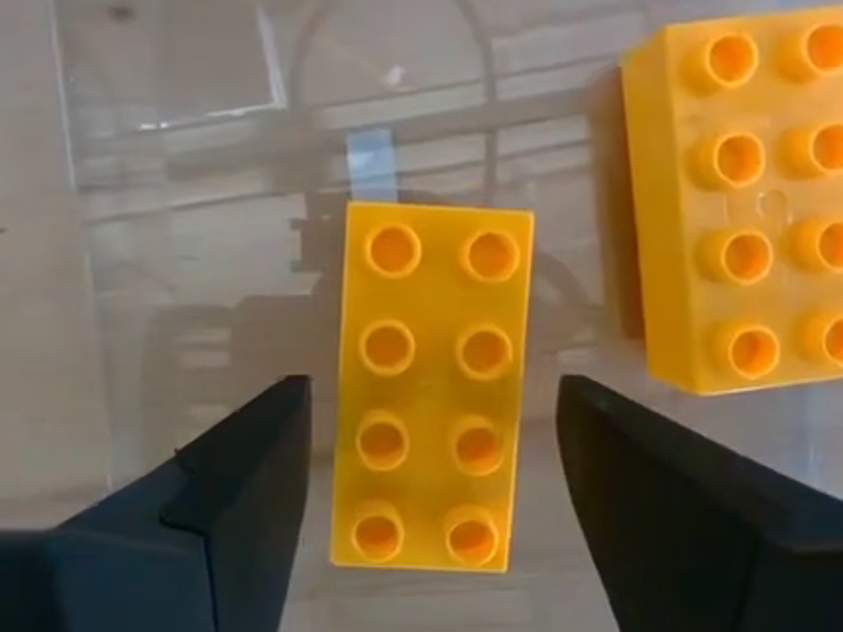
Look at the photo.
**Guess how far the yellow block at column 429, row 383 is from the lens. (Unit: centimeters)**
10.9 cm from the camera.

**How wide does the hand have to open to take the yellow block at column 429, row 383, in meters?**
About 0.032 m.

